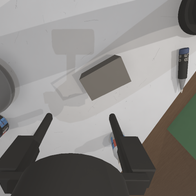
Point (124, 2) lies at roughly 21.5 cm from the camera.
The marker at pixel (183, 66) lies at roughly 25.8 cm from the camera.
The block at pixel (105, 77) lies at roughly 21.3 cm from the camera.
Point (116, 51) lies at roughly 24.9 cm from the camera.
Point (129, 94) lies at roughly 29.4 cm from the camera.
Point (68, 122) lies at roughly 31.9 cm from the camera.
